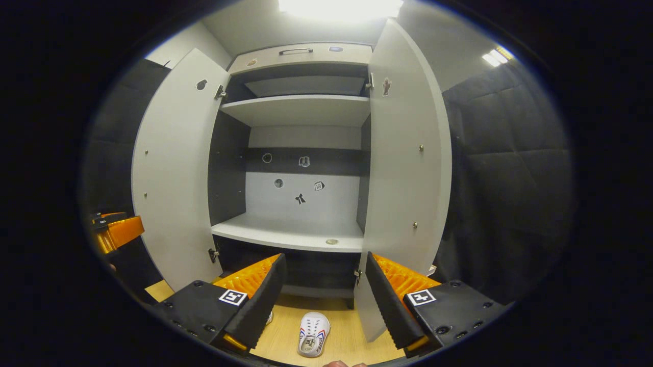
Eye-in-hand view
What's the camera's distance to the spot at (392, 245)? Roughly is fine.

21 cm

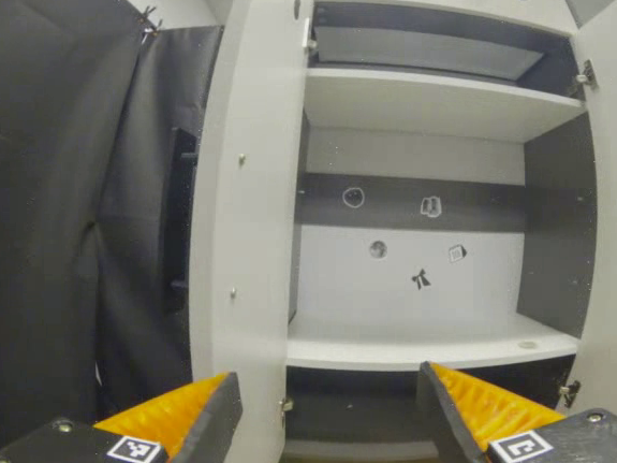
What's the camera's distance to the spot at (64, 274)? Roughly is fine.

74 cm

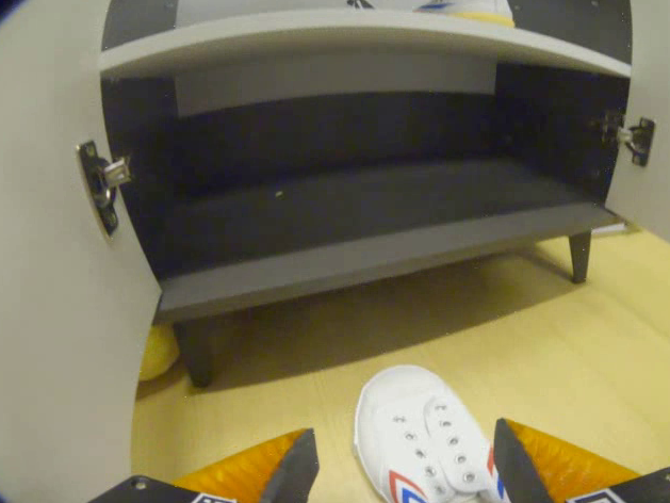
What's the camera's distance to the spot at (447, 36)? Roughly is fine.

20 cm

